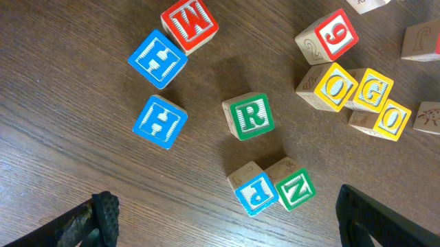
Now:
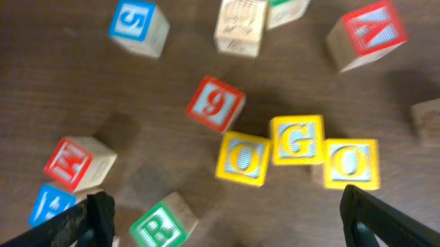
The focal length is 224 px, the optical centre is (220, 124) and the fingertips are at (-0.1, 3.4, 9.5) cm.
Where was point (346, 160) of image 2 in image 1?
[391, 117]
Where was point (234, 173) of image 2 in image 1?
[325, 95]
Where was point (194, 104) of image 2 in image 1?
[322, 27]
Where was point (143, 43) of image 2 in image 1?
out of view
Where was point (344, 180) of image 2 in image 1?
[384, 129]
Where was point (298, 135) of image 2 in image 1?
[375, 88]
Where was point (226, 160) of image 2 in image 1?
[324, 84]
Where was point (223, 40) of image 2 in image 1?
out of view
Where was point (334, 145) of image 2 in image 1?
[390, 104]
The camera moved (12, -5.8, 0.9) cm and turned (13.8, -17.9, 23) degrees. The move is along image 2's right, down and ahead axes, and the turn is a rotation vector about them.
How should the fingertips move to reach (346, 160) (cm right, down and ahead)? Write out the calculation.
In image 1: (391, 117)
Lens distortion: small
With the camera's turn undone = (391, 117) rotated by (-13.8, 17.9, -23) degrees = (521, 70)
Disparity in x = 521 - 346 = 175 px
Pixels from centre = 521 - 220 = 301 px
Depth = (focal length × move right - pixels from centre × move ahead) / disparity = (224 × 12 - 301 × 0.9) / 175 = (2688 - 270.9) / 175 = 2417.1 / 175 = 13.8 cm
Right of the camera ≈ 7.9 cm
Down from the camera ≈ 2.3 cm
Offset = (right, down, depth) - fingertips = (7.9, 2.3, 13.8) - (-0.1, 3.4, 9.5) = (8.0, -1.1, 4.3) cm
Would closing now pinch that exact spot? no
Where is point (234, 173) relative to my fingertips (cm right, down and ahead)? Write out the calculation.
In image 1: (325, 95)
Lens distortion: small
With the camera's turn undone = (325, 95) rotated by (-13.8, 17.9, -23) degrees = (408, 86)
Disparity in x = 408 - 234 = 174 px
Pixels from centre = 408 - 220 = 188 px
Depth = (focal length × move right - pixels from centre × move ahead) / disparity = (224 × 12 - 188 × 0.9) / 174 = (2688 - 169.2) / 174 = 2518.8 / 174 = 14.5 cm
Right of the camera = (x - centre x) × depth / focal length = (234 - 220) × 14.5 / 224 = 0.9 cm
Down from the camera = (y - centre y) × depth / focal length = (173 - 124) × 14.5 / 224 = 3.2 cm
Offset = (right, down, depth) - fingertips = (0.9, 3.2, 14.5) - (-0.1, 3.4, 9.5) = (1.0, -0.2, 5.0) cm
Would closing now pinch that exact spot? no
